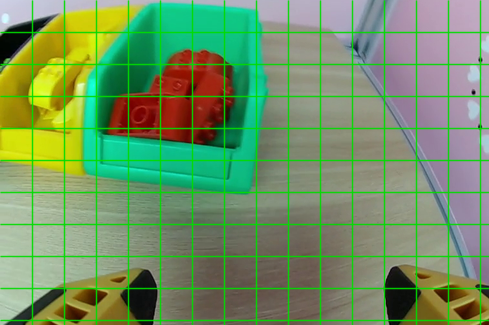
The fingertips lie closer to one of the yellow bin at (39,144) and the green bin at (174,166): the green bin.
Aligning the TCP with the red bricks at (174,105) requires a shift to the left.
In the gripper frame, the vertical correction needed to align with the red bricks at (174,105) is 1.3 inches up.
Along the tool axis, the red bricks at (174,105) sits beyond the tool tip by 4.3 inches.
